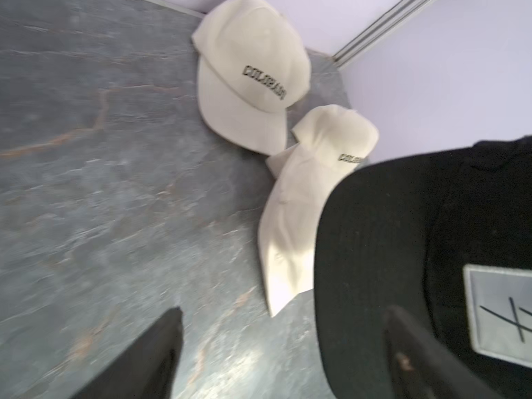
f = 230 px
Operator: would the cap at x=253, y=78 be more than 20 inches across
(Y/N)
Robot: N
